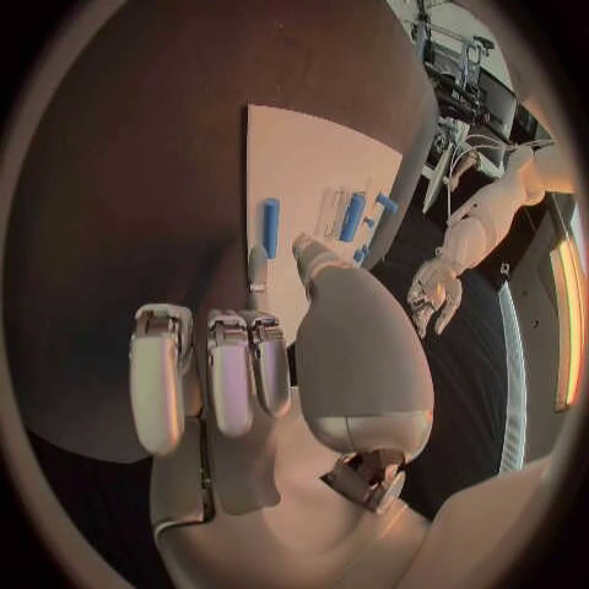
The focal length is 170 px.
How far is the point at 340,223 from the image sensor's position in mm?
231

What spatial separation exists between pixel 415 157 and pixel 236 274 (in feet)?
1.89

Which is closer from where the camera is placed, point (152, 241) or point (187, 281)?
point (152, 241)

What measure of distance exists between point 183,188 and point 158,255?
47 mm

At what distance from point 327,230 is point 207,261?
0.531 ft

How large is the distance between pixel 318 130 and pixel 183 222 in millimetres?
145

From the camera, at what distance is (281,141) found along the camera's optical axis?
0.397 feet

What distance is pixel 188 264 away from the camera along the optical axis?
12.8cm

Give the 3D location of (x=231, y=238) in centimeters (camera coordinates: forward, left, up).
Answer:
(14.6, 5.5, 4.1)

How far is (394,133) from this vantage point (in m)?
0.22

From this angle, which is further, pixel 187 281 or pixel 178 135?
pixel 187 281

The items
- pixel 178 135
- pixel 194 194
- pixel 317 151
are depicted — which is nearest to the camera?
pixel 178 135

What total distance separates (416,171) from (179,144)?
68.7 centimetres

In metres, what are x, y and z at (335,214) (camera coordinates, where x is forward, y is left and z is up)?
(0.216, -0.063, 0.088)

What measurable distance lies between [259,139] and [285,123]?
2.7 cm

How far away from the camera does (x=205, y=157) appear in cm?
9.3

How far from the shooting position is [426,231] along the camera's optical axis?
140.5 cm

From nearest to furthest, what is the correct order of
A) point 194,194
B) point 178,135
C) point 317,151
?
point 178,135
point 194,194
point 317,151

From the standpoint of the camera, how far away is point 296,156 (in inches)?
5.48

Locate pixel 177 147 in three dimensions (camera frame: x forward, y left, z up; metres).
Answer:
(0.076, 0.073, 0.076)

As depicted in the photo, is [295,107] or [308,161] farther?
[308,161]

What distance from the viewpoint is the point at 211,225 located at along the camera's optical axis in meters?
0.13

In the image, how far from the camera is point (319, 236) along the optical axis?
24.1 cm
